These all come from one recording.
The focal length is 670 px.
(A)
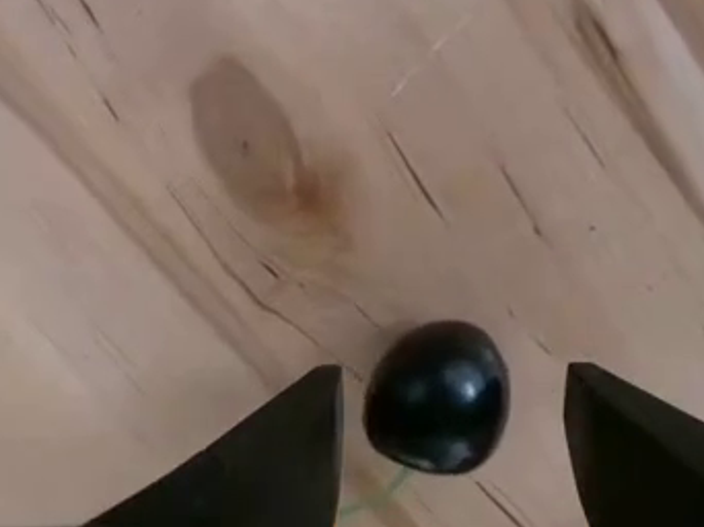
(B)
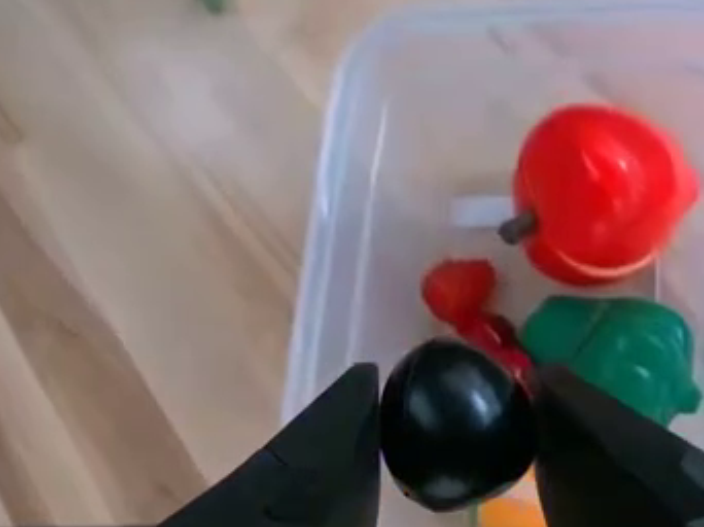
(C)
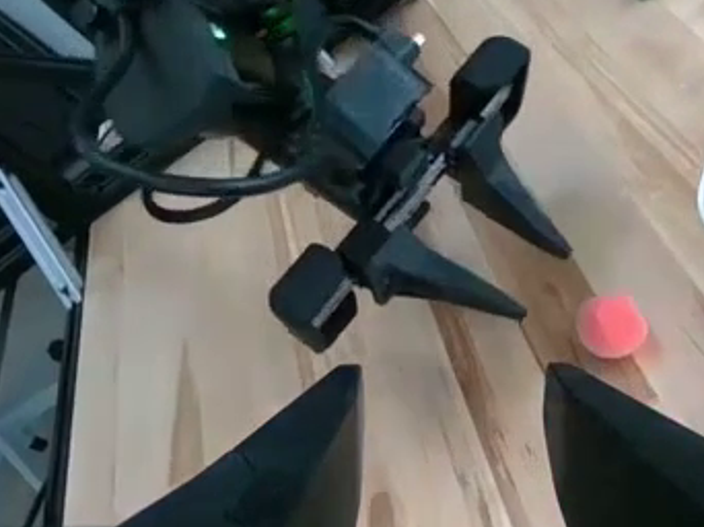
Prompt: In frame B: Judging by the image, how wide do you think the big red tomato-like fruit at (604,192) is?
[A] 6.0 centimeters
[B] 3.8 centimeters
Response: [A]

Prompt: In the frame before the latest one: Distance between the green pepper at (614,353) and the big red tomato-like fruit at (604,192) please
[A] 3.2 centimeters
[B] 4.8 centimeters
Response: [B]

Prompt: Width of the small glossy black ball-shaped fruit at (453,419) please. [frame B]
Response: 2.3 centimeters.

